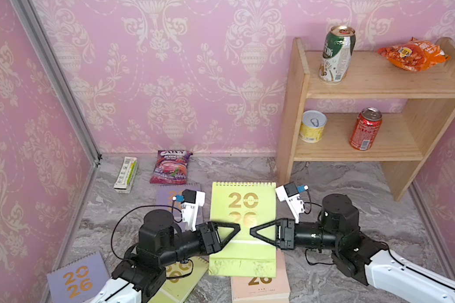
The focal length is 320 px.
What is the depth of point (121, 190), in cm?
109.9
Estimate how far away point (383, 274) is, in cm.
56.6
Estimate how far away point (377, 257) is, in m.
0.595
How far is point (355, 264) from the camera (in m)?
0.609
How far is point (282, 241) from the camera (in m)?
0.673
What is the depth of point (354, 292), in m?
0.903
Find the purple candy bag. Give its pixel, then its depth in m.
(170, 168), 1.146 m
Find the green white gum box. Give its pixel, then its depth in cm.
(124, 180), 109.5 cm
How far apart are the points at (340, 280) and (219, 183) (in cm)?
46.3
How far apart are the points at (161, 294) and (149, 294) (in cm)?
31.7
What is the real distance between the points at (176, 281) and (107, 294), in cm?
37.9
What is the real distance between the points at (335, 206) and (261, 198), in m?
0.176
